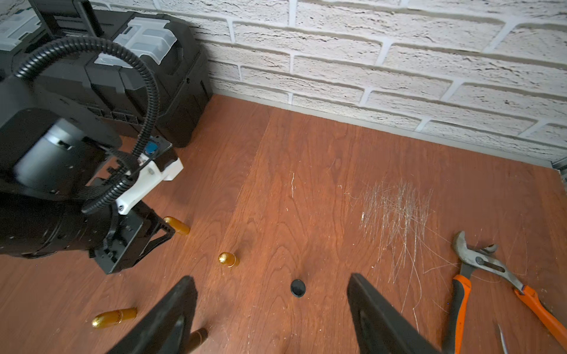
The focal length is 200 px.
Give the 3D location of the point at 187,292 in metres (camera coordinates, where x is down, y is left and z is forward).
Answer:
(0.049, 0.039, 0.088)

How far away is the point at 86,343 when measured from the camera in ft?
1.048

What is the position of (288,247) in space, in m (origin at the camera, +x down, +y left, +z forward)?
(0.122, -0.024, 0.361)

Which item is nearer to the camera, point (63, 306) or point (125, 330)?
point (125, 330)

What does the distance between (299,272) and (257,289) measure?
0.245 ft

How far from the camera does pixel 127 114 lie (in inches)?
14.72

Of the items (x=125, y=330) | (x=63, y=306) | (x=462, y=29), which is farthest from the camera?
(x=63, y=306)

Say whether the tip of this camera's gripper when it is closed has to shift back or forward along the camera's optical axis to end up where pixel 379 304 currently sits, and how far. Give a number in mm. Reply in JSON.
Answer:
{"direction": "back", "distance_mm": 23}

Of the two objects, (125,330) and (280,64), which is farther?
(280,64)

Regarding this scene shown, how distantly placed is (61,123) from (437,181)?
53.7 centimetres

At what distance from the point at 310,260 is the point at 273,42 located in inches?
15.82

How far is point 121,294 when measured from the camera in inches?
13.60

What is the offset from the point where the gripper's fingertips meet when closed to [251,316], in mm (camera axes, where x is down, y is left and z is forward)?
(162, 40, 226)

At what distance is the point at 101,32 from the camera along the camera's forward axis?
1.208 ft

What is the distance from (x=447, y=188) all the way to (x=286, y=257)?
0.336 m

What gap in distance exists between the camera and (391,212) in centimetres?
37.4

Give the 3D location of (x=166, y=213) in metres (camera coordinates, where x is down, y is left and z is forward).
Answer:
(0.073, 0.220, 0.401)

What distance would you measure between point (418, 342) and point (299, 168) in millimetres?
372

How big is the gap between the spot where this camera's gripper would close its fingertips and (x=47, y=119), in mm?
186

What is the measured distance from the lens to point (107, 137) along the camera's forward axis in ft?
0.548

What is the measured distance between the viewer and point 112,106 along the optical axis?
14.69 inches

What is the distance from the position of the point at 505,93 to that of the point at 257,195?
47.1 centimetres

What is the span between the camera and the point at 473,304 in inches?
12.24

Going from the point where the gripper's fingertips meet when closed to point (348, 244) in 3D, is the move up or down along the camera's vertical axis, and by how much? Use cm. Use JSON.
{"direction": "down", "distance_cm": 6.6}

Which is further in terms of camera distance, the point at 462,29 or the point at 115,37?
the point at 115,37

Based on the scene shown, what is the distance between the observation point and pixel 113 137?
0.175m

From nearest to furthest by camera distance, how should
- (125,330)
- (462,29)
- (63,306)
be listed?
(462,29), (125,330), (63,306)
